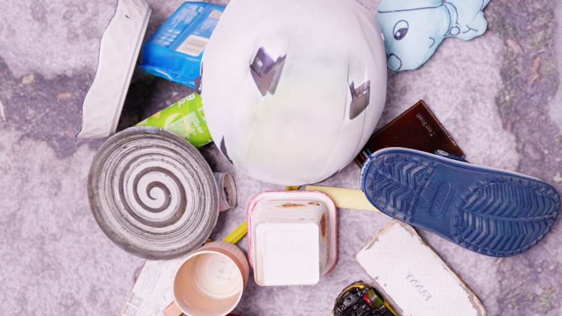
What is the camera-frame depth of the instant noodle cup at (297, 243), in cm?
78.4
